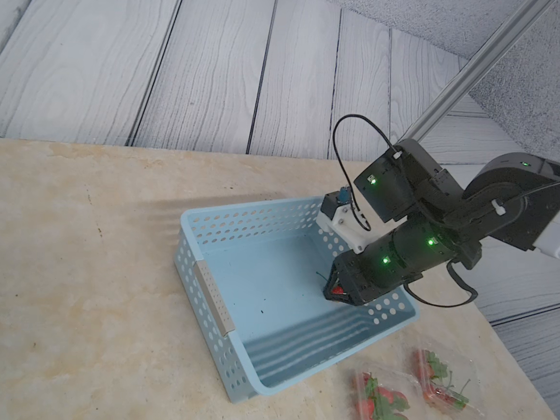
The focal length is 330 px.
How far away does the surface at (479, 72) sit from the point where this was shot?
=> 0.788 meters
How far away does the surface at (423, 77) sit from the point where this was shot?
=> 0.799 meters
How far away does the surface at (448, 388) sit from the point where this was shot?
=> 0.487 meters
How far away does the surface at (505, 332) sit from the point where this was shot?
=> 0.727 meters
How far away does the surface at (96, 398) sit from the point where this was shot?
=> 0.267 meters
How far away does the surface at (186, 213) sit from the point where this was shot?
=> 0.362 meters
